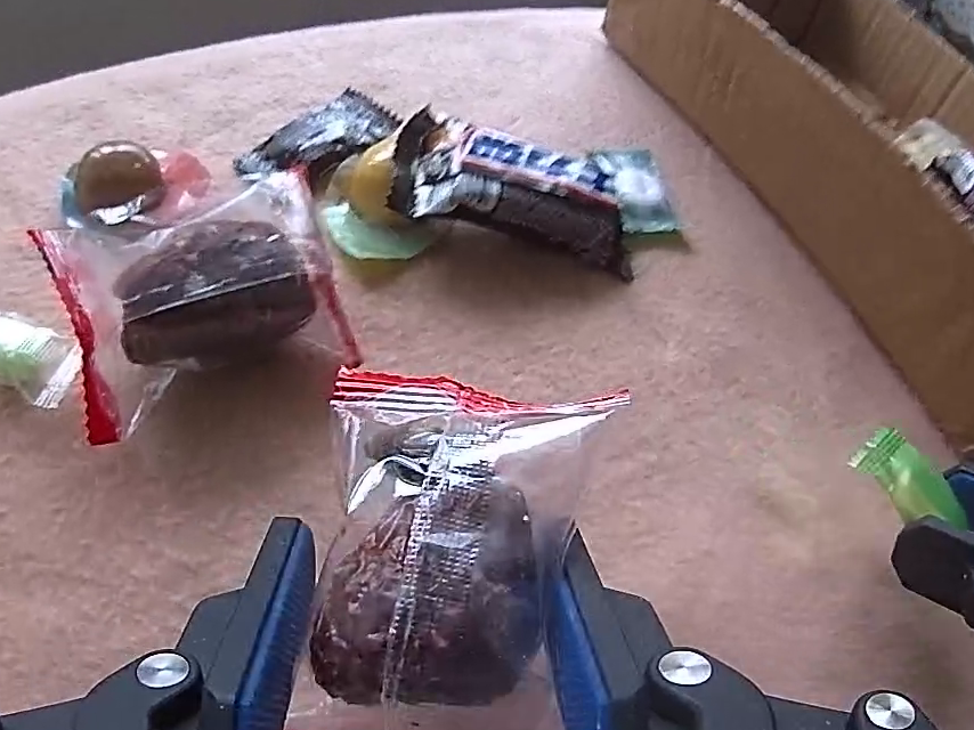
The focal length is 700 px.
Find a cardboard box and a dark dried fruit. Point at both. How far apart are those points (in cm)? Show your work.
Cardboard box: pixel (801, 69), depth ≈ 20.0 cm
Dark dried fruit: pixel (224, 290), depth ≈ 15.3 cm
Offset across the image ≈ 19.2 cm
Depth offset = 20.0 − 15.3 = 4.7 cm
Distance = √(offset across the image² + depth offset²) = √(19.2² + 4.7²) = 19.8 cm
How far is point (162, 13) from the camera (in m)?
0.63
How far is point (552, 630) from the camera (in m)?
0.09
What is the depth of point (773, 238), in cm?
23.9
